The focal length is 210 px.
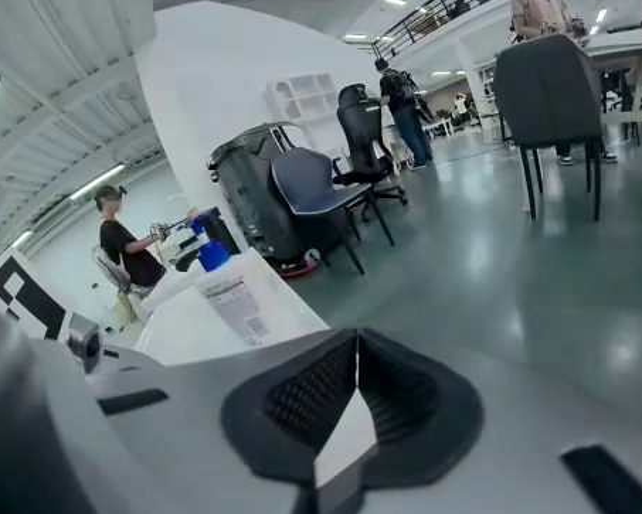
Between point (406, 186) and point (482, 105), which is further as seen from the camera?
point (482, 105)

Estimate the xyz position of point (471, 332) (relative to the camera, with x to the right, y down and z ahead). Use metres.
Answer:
(0.450, 0.249, 0.554)

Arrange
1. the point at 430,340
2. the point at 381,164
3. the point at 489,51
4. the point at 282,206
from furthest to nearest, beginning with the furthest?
the point at 489,51
the point at 381,164
the point at 282,206
the point at 430,340

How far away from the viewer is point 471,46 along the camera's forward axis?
2447 millimetres

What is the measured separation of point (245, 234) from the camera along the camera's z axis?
1.606m

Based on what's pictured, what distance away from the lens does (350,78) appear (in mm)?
2542

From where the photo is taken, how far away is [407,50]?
10.725 ft

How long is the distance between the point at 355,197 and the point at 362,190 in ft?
0.251

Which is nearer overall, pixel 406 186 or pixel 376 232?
pixel 376 232

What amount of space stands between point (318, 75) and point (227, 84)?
1.172m

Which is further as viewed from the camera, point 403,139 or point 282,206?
point 403,139

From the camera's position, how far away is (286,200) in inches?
49.04

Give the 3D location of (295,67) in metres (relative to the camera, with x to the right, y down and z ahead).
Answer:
(-0.439, -2.472, 2.198)

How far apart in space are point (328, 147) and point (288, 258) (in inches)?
68.90

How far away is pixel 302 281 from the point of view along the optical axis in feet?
4.561

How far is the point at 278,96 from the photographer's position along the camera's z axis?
2.099 m

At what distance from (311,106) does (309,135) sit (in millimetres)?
405

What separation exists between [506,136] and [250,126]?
3.334 m

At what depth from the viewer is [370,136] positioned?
150.6cm

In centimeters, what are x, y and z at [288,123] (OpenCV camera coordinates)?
(-25.8, -92.5, 133.9)

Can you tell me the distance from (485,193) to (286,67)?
279.2 centimetres

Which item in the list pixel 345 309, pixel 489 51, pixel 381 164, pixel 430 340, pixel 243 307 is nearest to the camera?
pixel 243 307

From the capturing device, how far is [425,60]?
10.803 ft
